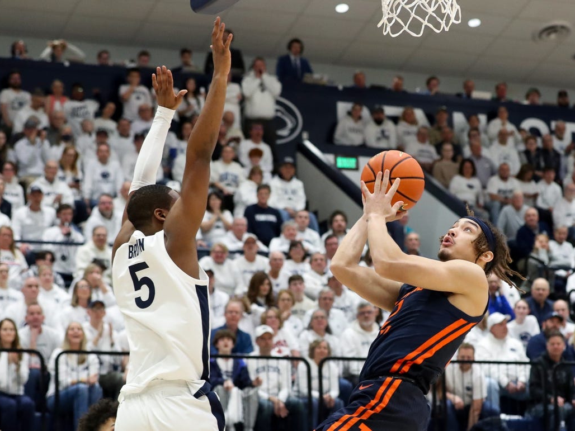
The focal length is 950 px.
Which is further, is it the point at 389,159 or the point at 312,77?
the point at 312,77

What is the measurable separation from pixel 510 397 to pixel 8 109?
925 cm

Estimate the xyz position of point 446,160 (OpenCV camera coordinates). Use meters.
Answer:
(2.92, -1.01, 17.59)

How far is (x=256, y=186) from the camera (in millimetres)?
15052

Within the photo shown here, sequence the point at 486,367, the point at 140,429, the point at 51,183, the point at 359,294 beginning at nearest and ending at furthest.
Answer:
1. the point at 140,429
2. the point at 359,294
3. the point at 486,367
4. the point at 51,183

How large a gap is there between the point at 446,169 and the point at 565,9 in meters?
3.99

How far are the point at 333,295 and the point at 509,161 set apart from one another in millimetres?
7642

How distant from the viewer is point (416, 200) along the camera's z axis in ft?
17.2

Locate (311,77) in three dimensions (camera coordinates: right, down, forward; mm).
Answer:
(470, -2667, 18440)

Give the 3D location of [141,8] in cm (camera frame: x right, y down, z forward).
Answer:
(-269, -382, 1756)

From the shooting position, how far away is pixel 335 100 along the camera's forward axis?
1861 centimetres

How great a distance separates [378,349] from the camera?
4631 millimetres

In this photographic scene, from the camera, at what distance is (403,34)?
19.1m

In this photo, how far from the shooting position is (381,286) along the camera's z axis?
16.4 ft

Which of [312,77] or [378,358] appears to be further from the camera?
[312,77]

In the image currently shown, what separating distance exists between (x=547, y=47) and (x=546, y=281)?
27.7 feet

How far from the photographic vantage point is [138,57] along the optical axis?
17.7 metres

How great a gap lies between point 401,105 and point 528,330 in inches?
299

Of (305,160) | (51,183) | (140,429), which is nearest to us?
(140,429)

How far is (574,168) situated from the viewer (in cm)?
1825

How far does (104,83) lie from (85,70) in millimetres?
394

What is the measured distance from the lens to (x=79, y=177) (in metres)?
14.2

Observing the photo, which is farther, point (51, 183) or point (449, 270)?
point (51, 183)
